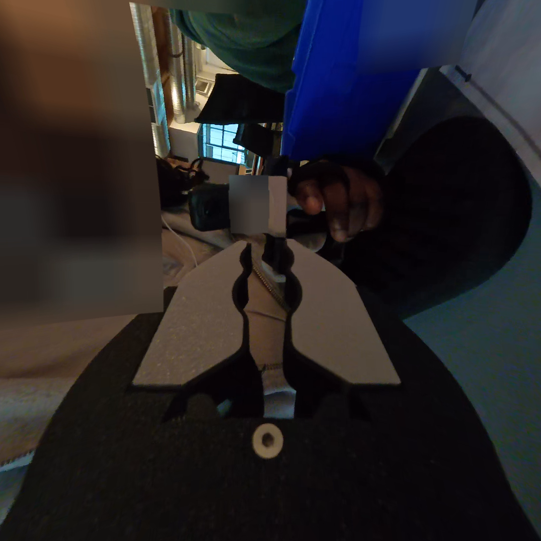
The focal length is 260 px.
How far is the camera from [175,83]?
4872mm

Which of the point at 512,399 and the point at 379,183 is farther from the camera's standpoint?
the point at 379,183

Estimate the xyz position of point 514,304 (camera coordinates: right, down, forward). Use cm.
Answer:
(12.5, 1.7, 13.2)

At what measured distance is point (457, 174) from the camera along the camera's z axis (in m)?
0.160

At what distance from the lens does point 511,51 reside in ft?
0.494

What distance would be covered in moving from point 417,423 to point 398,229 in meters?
0.178

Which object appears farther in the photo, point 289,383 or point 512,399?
point 512,399

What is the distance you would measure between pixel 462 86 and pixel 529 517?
252mm

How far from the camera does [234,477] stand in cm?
4.6

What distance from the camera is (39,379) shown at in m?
0.178

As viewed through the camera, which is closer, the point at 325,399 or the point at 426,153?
the point at 325,399

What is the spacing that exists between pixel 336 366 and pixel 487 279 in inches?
5.30

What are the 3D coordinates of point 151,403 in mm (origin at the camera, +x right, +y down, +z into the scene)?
(-27, 30, 60)

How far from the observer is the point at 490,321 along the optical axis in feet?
0.470

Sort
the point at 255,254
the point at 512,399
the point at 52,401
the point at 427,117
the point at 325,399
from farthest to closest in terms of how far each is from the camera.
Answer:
the point at 255,254 > the point at 427,117 > the point at 52,401 > the point at 512,399 > the point at 325,399

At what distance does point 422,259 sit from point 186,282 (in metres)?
0.159

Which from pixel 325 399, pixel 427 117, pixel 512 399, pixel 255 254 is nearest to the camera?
pixel 325 399

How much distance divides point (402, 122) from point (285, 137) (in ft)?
0.423

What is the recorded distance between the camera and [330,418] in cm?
5.7

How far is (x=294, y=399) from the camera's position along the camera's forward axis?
0.237m

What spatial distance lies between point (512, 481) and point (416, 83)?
297 mm

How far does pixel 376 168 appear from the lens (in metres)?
0.224

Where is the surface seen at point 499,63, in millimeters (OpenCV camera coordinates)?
(143, -130, 157)
